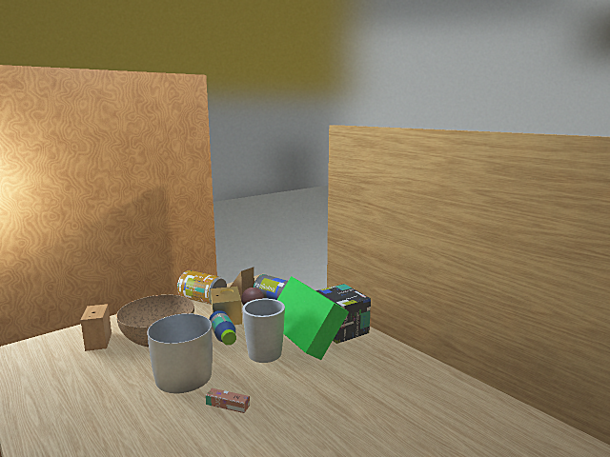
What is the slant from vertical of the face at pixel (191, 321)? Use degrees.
0
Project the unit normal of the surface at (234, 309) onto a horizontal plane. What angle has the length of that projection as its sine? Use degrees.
90
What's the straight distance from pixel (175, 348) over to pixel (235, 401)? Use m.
0.136
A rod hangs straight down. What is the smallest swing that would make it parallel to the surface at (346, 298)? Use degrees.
90
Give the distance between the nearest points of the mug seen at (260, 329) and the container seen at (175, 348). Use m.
0.069
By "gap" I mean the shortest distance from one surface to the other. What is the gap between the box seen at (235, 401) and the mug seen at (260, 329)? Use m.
0.124
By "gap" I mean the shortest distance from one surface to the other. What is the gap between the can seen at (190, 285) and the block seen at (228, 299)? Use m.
0.011
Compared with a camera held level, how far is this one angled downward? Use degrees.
15
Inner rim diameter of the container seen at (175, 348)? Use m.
0.111
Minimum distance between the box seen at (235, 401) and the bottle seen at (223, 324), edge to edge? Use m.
0.158
